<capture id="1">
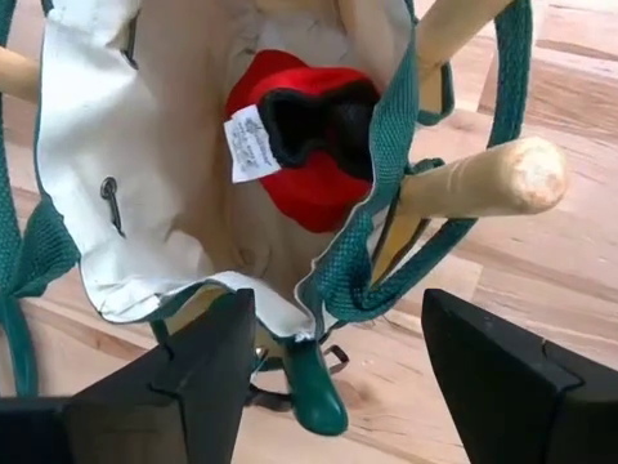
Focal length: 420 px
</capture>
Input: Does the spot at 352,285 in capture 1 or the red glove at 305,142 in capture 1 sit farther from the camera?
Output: red glove at 305,142 in capture 1
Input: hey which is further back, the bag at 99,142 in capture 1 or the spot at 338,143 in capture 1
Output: bag at 99,142 in capture 1
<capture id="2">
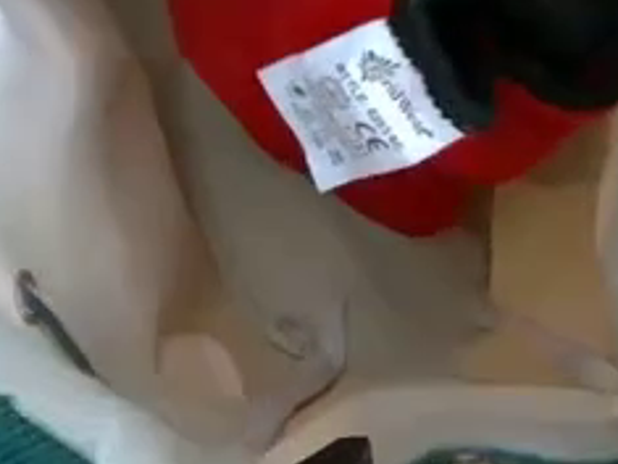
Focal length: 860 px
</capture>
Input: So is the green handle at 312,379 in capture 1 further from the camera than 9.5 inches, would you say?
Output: no
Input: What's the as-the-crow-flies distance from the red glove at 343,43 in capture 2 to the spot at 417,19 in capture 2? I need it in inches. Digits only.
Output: 0.6
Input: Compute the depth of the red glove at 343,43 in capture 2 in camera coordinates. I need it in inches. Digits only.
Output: 5.6
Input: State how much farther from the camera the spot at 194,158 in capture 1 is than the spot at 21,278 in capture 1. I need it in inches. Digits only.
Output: 3.2
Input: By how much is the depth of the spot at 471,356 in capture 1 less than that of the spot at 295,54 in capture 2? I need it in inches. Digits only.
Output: 3.0
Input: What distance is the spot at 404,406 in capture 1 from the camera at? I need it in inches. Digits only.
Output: 10.7
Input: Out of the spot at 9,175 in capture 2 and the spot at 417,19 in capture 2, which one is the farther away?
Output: spot at 9,175 in capture 2
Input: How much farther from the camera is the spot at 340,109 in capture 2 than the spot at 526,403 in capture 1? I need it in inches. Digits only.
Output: 3.3
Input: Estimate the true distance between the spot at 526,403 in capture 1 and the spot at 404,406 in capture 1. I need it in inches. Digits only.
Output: 8.9
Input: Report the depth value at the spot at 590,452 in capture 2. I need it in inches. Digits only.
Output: 4.8
